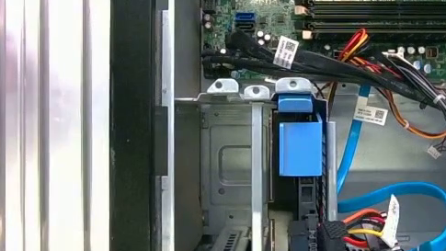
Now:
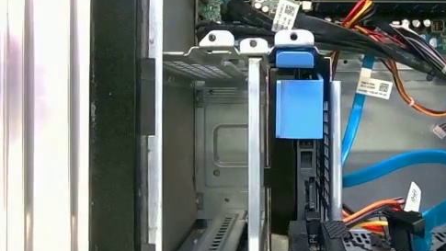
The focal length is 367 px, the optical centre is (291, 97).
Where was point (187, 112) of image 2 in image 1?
[193, 136]
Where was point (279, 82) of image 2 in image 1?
[281, 125]
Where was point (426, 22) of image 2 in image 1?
[420, 49]
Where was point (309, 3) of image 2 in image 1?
[309, 32]
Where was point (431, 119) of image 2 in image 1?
[426, 141]
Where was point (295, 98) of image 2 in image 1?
[296, 140]
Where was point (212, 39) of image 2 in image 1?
[219, 86]
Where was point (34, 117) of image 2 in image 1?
[49, 137]
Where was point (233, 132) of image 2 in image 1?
[237, 152]
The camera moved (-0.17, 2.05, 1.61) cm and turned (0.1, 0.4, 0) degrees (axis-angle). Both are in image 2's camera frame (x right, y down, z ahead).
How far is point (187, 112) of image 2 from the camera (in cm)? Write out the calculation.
Same point in image 1: (193, 136)
Lens distortion: small
Corrected for the turn = (193, 136) rotated by (-0.1, -0.4, 0) degrees = (190, 137)
Parallax in y = 137 − 112 = 25 px
Pixels from centre = 137 − 97 = 40 px
Depth = (focal length × move down − pixels from centre × move ahead) / parallax = (367 × 2.05 − 40 × 1.61) / 25 = (752.35 − 64.4) / 25 = 687.95 / 25 = 27.5 cm
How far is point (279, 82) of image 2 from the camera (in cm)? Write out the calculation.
Same point in image 1: (281, 125)
Lens distortion: small
Corrected for the turn = (281, 125) rotated by (-0.1, -0.4, 0) degrees = (278, 126)
Parallax in y = 126 − 82 = 44 px
Pixels from centre = 126 − 97 = 29 px
Depth = (focal length × move down − pixels from centre × move ahead) / parallax = (367 × 2.05 − 29 × 1.61) / 44 = (752.35 − 46.69) / 44 = 705.66 / 44 = 16.0 cm
